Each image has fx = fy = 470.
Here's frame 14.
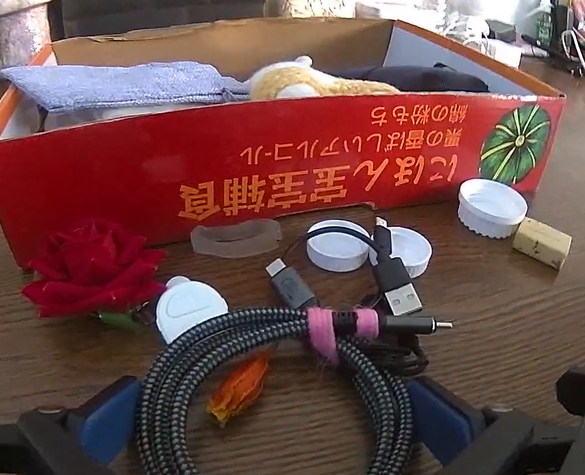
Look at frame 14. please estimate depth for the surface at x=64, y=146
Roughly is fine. Around 17cm.
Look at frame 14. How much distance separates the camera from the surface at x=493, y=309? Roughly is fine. Around 20cm.
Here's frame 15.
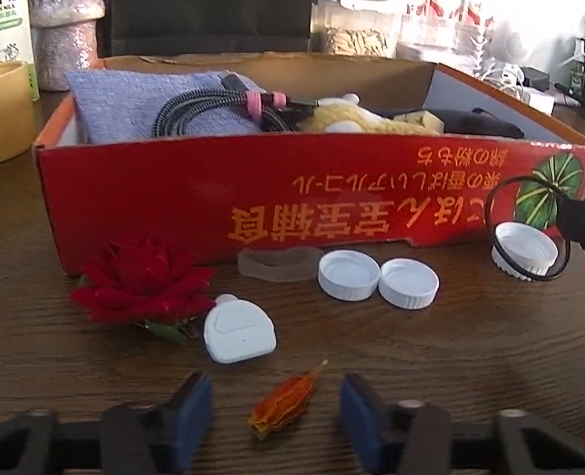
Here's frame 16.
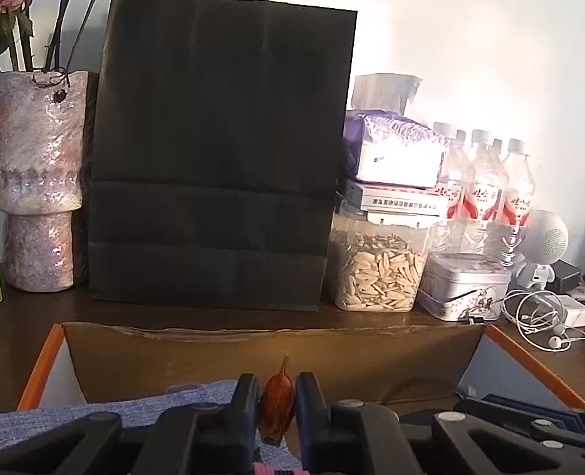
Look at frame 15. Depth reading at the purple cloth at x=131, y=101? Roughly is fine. 28cm, roughly.
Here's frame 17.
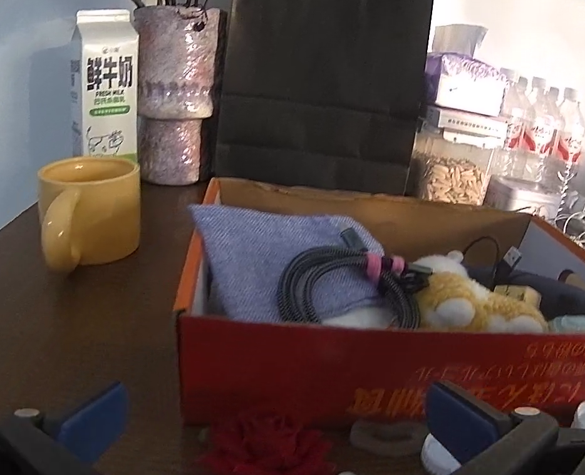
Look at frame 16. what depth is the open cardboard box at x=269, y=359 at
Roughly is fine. Looks like 31cm.
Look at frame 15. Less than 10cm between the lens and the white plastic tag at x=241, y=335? No
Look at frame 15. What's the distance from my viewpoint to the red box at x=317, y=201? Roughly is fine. The camera is 23cm from the red box at x=317, y=201.
